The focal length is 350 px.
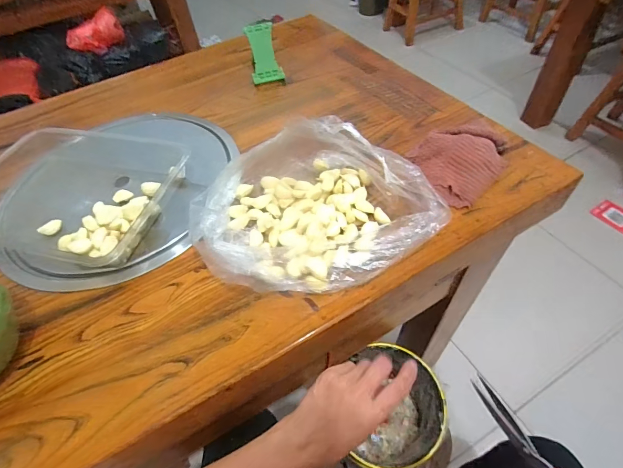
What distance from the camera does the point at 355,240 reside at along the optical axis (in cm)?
46.3

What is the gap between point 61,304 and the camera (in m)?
0.448

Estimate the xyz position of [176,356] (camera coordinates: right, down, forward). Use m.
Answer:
(-0.152, 0.137, 0.396)

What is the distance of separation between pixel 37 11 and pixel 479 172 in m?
2.162

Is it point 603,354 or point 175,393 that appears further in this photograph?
point 603,354

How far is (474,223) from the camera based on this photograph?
479 millimetres

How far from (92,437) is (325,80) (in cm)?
70.6

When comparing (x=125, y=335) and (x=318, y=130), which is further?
(x=318, y=130)

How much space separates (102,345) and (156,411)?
0.112m

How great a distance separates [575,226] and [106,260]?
2.011m

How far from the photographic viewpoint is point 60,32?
5.709ft

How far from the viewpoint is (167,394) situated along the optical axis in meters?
0.370

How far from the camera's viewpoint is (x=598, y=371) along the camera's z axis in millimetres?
1353

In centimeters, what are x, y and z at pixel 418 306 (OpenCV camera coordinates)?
(17.2, 11.7, 56.8)

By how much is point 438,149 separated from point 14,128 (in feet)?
2.678

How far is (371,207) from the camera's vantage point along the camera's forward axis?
49.7 cm

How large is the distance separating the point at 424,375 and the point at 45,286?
0.740 meters

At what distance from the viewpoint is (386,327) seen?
55.0cm

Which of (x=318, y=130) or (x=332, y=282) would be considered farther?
(x=318, y=130)

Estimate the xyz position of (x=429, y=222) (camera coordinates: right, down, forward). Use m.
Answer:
(0.141, -0.014, 0.421)

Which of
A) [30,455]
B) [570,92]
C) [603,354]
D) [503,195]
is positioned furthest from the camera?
[570,92]

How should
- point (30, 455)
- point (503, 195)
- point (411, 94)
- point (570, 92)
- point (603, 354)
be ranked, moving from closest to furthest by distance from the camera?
1. point (30, 455)
2. point (503, 195)
3. point (411, 94)
4. point (603, 354)
5. point (570, 92)

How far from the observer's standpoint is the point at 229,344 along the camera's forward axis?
39.9cm
